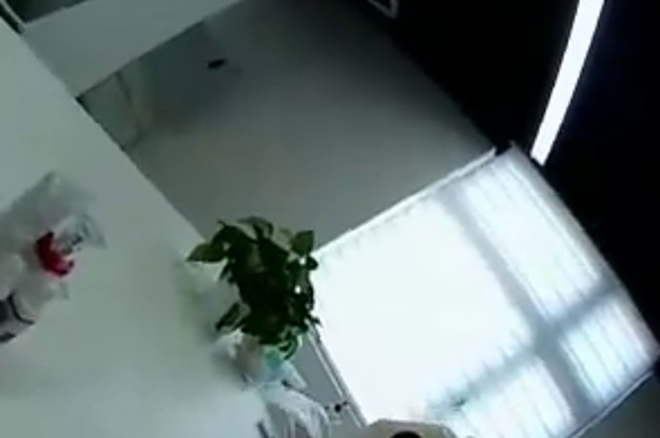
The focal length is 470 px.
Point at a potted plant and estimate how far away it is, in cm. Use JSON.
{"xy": [267, 264], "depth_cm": 117.9}
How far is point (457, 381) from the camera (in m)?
2.449
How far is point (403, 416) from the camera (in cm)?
245.2
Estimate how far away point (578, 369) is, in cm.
229.6
